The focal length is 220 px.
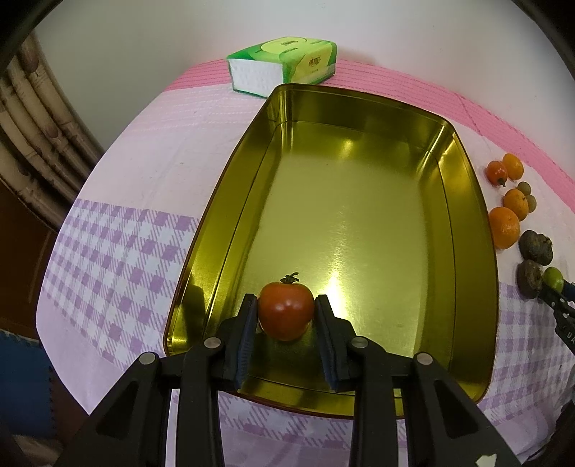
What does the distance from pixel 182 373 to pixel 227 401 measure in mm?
78

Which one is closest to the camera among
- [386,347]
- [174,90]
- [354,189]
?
[386,347]

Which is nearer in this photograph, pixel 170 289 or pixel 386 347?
pixel 386 347

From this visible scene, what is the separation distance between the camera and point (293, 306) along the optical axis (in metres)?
0.106

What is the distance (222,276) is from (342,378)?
10.0 centimetres

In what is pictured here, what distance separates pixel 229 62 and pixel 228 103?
0.062 metres

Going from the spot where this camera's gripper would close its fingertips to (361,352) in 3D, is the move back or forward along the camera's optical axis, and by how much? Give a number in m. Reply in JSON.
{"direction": "back", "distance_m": 0.059}

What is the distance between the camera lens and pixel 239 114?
227mm

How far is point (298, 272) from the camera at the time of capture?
0.473 ft

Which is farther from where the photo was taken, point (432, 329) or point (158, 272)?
point (158, 272)

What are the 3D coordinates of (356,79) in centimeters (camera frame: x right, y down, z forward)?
(11.0, -26.0, 26.6)

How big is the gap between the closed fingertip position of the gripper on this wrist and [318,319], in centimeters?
3.3

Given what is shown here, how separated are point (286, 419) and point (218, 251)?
0.378 feet

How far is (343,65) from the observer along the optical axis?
29.2 cm

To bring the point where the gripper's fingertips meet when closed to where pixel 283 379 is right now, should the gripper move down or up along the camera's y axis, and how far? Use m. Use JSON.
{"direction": "down", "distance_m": 0.048}

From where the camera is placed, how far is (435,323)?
0.403 feet

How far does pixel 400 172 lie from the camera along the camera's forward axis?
17.7 centimetres

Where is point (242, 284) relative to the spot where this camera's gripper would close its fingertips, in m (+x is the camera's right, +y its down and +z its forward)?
(-0.029, -0.008, 0.012)

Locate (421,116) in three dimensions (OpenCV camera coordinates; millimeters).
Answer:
(129, -122, 157)

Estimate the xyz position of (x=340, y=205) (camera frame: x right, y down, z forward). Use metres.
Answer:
(0.041, -0.030, 0.164)

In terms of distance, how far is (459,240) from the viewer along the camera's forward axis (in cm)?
14.2

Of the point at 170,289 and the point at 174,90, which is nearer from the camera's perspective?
the point at 170,289

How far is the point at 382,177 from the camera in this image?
0.175m

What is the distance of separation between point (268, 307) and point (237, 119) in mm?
215

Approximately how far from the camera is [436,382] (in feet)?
0.168

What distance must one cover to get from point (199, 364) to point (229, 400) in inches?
2.96

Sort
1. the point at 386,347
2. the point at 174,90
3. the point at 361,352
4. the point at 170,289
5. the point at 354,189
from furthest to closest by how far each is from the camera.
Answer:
the point at 174,90 → the point at 354,189 → the point at 170,289 → the point at 386,347 → the point at 361,352
